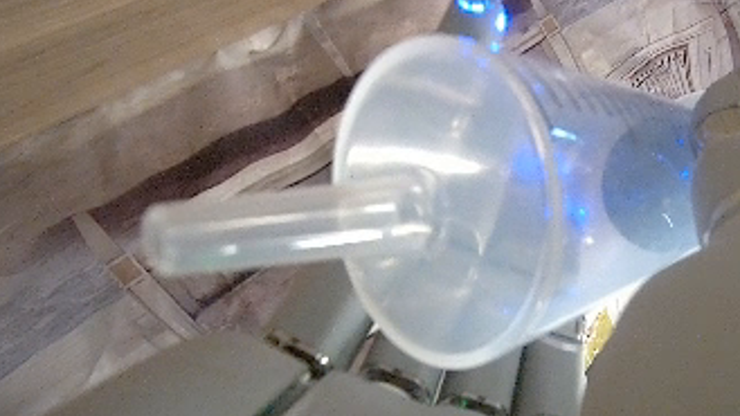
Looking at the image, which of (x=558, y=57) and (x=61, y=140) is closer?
(x=61, y=140)

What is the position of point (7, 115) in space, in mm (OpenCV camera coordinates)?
(-271, -60, 511)

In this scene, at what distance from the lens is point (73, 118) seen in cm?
58.5

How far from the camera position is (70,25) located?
0.429 m

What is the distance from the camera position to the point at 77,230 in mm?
554

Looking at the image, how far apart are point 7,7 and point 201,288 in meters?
0.257

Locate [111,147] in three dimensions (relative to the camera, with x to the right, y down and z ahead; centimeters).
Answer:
(-23.1, -4.6, 58.0)

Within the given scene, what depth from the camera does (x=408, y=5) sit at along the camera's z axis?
0.668m

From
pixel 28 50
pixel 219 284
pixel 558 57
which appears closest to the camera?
pixel 28 50

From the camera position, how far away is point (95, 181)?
0.568 meters

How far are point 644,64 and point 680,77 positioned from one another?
0.255ft

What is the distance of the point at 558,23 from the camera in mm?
748

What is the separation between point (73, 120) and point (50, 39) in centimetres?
16.8

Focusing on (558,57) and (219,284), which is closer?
(219,284)

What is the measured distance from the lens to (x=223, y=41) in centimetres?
60.5

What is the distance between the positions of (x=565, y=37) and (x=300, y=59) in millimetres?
393

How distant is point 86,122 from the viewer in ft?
1.925

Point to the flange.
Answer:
[466,228]
